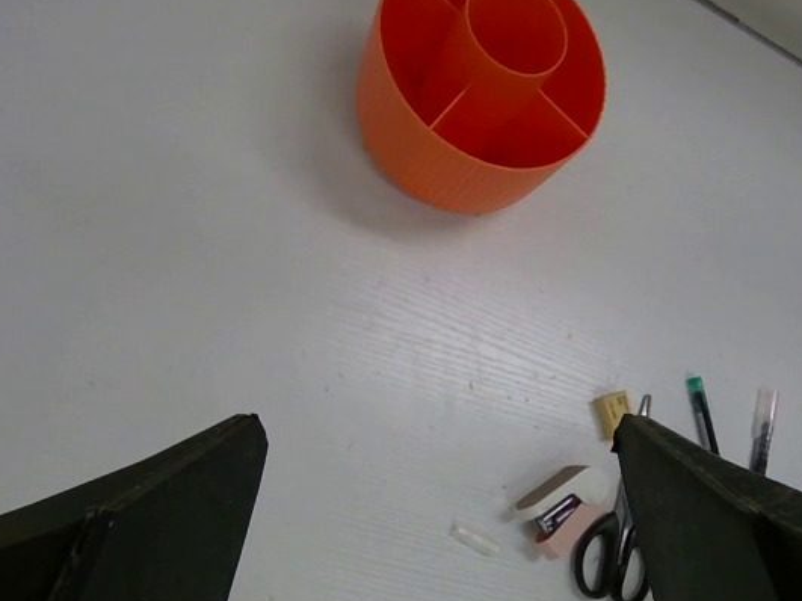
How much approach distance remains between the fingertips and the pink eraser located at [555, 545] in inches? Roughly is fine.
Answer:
3 inches
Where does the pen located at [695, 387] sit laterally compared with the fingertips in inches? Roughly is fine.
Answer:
8 inches right
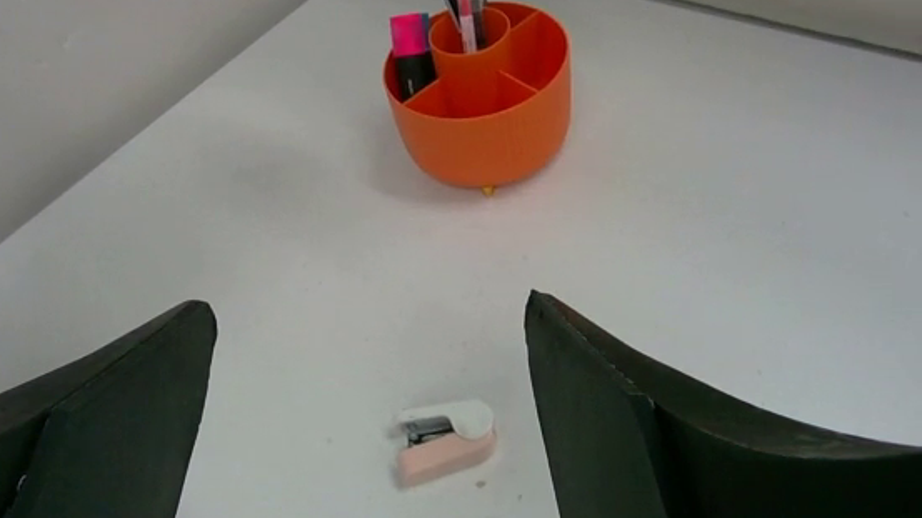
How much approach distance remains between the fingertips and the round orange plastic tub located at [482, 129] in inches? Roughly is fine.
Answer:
11 inches
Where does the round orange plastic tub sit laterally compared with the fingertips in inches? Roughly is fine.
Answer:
3 inches right
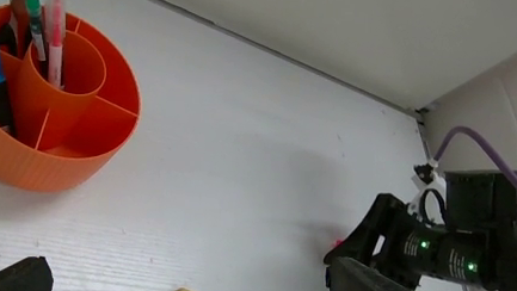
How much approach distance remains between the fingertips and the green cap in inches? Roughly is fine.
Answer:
9 inches
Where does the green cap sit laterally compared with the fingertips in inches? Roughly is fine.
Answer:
5 inches left
